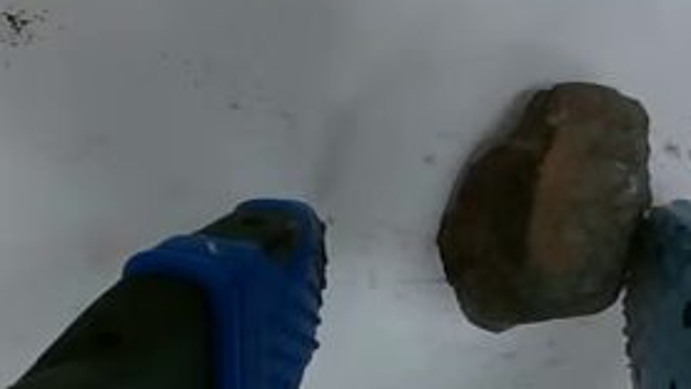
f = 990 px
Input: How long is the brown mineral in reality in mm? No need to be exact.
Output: 32
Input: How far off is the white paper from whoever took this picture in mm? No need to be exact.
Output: 109
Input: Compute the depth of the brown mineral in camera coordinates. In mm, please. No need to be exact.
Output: 110
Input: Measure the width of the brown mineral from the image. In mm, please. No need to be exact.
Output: 22
